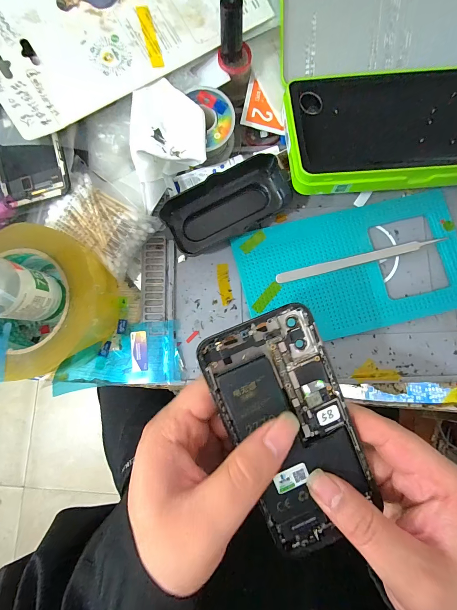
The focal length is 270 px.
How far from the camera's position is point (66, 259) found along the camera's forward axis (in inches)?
8.58

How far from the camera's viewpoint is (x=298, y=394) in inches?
6.30

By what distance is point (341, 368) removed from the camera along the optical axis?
0.240m

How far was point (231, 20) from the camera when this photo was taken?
0.211 metres

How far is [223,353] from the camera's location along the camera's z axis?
0.158m

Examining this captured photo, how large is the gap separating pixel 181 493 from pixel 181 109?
0.272m

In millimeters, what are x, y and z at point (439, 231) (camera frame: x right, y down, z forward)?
(191, -67, 250)

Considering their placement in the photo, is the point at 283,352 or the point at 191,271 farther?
the point at 191,271

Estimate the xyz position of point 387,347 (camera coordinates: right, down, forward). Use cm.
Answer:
(14.0, 3.7, 24.3)

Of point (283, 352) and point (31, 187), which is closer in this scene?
point (283, 352)

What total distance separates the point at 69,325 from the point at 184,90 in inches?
8.45

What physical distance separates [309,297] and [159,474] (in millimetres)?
175

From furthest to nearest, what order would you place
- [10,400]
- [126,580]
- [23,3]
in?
[10,400]
[23,3]
[126,580]

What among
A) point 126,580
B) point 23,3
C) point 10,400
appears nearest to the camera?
point 126,580

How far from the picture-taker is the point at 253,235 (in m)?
0.252

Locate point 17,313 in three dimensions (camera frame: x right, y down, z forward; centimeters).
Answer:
(-14.1, 0.5, 18.3)

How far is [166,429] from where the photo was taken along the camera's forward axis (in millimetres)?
154

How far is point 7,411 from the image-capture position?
3.228 feet

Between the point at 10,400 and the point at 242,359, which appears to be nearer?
the point at 242,359

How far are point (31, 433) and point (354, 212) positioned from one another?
1.202 metres

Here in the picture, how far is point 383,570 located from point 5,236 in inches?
12.82

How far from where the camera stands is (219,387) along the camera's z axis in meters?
0.156
